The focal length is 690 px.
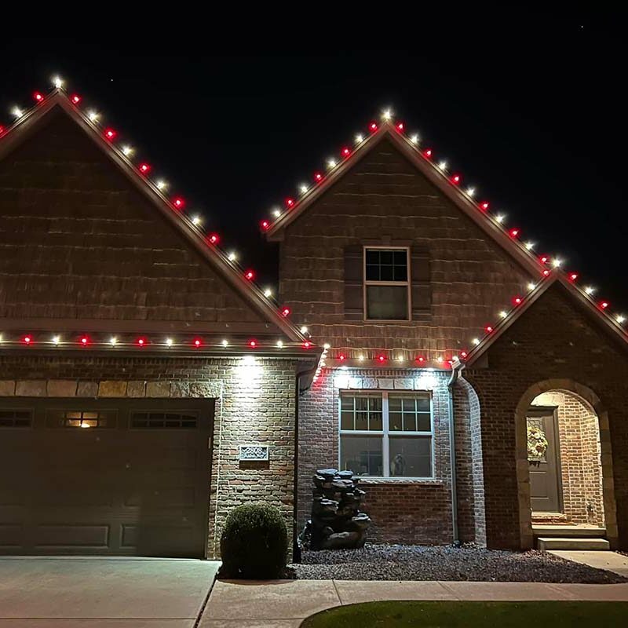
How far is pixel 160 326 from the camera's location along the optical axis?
10.8 metres

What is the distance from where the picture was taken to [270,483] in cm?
1030

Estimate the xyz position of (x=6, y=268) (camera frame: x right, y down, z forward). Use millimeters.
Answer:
(-4892, -731, 10992)

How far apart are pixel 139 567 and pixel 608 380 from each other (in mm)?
8891

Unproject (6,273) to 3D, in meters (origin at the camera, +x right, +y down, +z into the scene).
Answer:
(-4.88, -0.64, 10.96)

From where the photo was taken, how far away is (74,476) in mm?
10453

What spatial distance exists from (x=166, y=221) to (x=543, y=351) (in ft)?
23.7

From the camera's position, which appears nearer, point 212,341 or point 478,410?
point 212,341

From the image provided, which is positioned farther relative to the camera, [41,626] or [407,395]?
[407,395]

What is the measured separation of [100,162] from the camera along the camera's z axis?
1155 centimetres

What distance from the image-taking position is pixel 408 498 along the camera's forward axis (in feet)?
42.8

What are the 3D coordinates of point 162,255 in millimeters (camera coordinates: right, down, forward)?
(-2443, -946, 11164)

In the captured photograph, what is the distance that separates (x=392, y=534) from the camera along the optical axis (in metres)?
12.8

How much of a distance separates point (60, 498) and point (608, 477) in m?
9.39

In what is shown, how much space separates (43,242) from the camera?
11.1 m

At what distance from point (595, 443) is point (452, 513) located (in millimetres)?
3039

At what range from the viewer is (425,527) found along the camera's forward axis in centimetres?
1295

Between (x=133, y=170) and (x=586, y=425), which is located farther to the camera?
(x=586, y=425)

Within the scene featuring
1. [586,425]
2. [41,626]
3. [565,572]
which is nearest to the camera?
[41,626]

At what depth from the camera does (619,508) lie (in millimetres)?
12344

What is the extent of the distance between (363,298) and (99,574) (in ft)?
24.0

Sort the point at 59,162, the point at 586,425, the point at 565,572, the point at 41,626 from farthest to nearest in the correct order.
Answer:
the point at 586,425 > the point at 59,162 > the point at 565,572 > the point at 41,626

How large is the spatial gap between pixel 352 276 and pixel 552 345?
13.5ft
